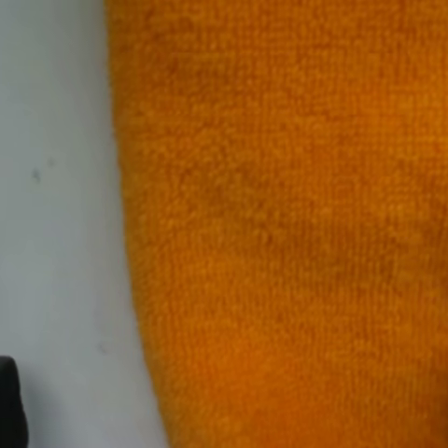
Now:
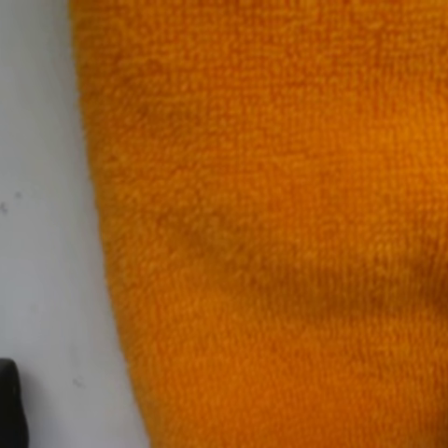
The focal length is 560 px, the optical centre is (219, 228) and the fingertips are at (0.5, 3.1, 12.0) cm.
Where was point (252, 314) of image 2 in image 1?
[264, 279]
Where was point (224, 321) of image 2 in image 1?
[235, 286]
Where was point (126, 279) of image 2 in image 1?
[144, 236]
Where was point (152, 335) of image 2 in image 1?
[164, 294]
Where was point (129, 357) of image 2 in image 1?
[140, 315]
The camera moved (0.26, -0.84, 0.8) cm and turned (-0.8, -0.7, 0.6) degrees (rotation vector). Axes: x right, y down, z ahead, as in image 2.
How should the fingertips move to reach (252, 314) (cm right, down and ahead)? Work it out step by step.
Match in image 1: (264, 279)
Lens distortion: small
With the camera's turn undone = (264, 279) rotated by (0.8, 0.7, -0.6) degrees = (271, 271)
Disparity in y = 271 - 314 = -43 px
Pixels from centre = 271 - 228 = 43 px
Depth = (focal length · move down - pixels from centre · move ahead) / disparity = (560 · (-0.84) - 43 · 0.8) / (-43) = (-470.4 - 34.4) / (-43) = -504.8 / (-43) = 11.7 cm
Right of the camera = (x - centre x) · depth / focal length = (252 - 219) · 11.7 / 560 = 0.7 cm
Down from the camera = (y - centre y) · depth / focal length = (314 - 228) · 11.7 / 560 = 1.8 cm
From the fingertips = (right, down, depth) - fingertips = (0.7, 1.8, 11.7) - (0.5, 3.1, 12.0) = (0.2, -1.3, -0.3) cm
Between the fingers? maybe
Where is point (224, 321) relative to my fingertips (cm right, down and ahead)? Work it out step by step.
Match in image 1: (235, 286)
Lens distortion: small
With the camera's turn undone = (235, 286) rotated by (0.8, 0.7, -0.6) degrees = (242, 278)
Disparity in y = 278 - 321 = -43 px
Pixels from centre = 278 - 228 = 50 px
Depth = (focal length · move down - pixels from centre · move ahead) / disparity = (560 · (-0.84) - 50 · 0.8) / (-43) = (-470.4 - 40) / (-43) = -510.4 / (-43) = 11.9 cm
Right of the camera = (x - centre x) · depth / focal length = (224 - 219) · 11.9 / 560 = 0.1 cm
Down from the camera = (y - centre y) · depth / focal length = (321 - 228) · 11.9 / 560 = 2.0 cm
From the fingertips = (right, down, depth) - fingertips = (0.1, 2.0, 11.9) - (0.5, 3.1, 12.0) = (-0.4, -1.1, -0.1) cm
Between the fingers? maybe
